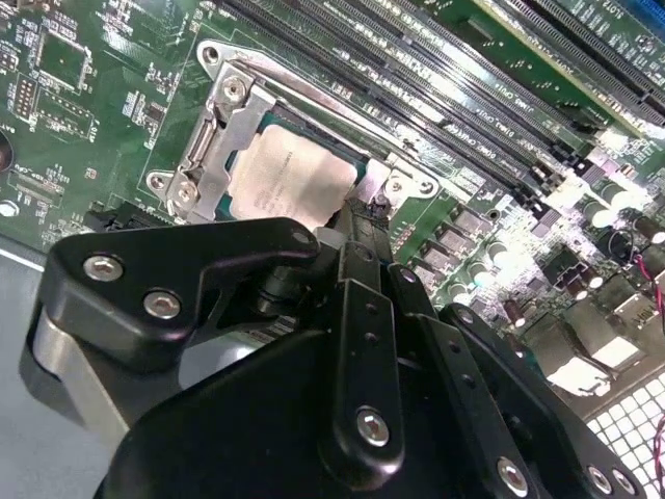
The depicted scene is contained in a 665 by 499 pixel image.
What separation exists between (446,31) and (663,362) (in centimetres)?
15.7

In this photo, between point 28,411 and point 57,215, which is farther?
point 28,411

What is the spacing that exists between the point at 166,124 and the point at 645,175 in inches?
7.39

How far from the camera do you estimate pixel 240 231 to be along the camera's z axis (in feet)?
0.325

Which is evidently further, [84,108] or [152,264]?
[84,108]

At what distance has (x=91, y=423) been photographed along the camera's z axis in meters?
0.067

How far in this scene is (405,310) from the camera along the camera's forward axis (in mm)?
107

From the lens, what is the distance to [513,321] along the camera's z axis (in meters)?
0.188

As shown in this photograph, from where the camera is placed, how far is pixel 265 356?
75mm

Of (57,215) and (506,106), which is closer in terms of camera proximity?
(506,106)

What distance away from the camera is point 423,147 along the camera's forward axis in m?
0.157

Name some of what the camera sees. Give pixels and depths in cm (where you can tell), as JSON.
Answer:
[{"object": "cpu cover", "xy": [206, 146], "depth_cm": 15.4}, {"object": "thin wire lever", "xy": [313, 99]}]

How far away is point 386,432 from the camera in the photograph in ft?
0.207

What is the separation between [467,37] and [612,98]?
59 mm

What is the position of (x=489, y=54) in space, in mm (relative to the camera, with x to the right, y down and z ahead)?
(51, -62, 132)

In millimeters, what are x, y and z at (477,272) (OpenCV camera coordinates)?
(64, 11, 179)

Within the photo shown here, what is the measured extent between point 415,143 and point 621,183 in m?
0.086

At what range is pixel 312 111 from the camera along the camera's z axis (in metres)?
0.149
